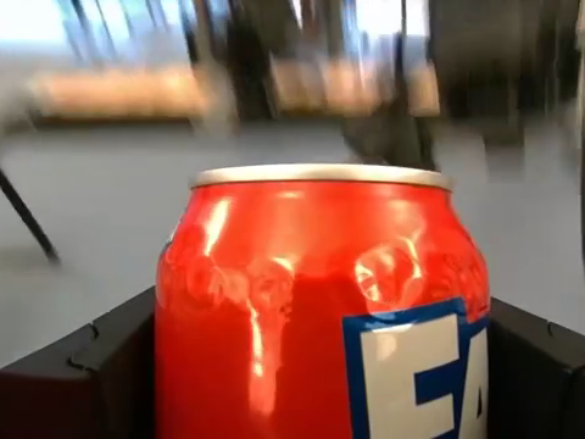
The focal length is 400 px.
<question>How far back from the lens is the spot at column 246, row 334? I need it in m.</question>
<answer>0.061 meters</answer>
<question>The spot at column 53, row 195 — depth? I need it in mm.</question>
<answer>429 millimeters</answer>
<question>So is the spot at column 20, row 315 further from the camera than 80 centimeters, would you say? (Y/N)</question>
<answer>N</answer>
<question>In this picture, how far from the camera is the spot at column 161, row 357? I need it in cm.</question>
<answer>7.1 centimeters</answer>
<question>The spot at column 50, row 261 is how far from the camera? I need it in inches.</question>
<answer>14.2 inches</answer>
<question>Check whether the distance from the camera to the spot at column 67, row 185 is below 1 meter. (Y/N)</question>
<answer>Y</answer>
